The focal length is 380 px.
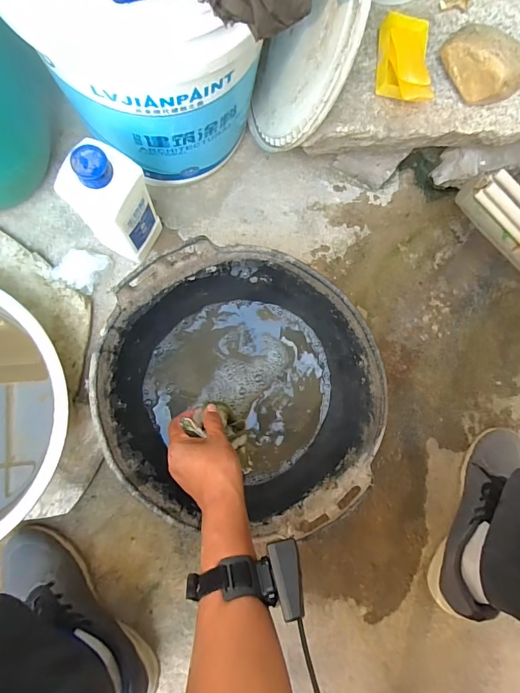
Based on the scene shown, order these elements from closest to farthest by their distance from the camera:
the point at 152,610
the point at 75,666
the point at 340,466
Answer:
the point at 75,666, the point at 340,466, the point at 152,610

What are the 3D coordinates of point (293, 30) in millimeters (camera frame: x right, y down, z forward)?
(47, -437, 531)

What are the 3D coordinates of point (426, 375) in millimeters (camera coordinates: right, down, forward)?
(306, 53, 705)

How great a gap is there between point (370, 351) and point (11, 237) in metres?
0.582

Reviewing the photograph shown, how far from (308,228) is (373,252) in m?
0.132

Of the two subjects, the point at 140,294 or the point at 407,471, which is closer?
the point at 140,294

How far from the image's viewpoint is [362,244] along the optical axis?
70.2 centimetres

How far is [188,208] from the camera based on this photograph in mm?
657

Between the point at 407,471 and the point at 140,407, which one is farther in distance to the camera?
the point at 407,471

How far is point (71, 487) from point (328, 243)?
593 mm

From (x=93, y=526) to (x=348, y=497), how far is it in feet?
1.350

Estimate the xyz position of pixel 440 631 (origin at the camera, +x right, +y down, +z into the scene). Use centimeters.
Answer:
(29.9, 47.2, 63.7)

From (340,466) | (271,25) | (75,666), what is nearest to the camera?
(271,25)

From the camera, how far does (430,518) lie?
26.31 inches

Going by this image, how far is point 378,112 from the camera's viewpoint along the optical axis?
0.551 metres

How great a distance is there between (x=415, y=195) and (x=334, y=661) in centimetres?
82.0

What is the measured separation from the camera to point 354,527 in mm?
656

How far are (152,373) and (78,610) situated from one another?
33.9 cm

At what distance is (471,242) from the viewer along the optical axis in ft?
2.453

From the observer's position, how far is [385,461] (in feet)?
2.226

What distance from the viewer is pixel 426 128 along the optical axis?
566mm

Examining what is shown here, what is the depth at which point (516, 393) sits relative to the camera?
695mm

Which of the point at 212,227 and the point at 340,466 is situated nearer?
the point at 340,466
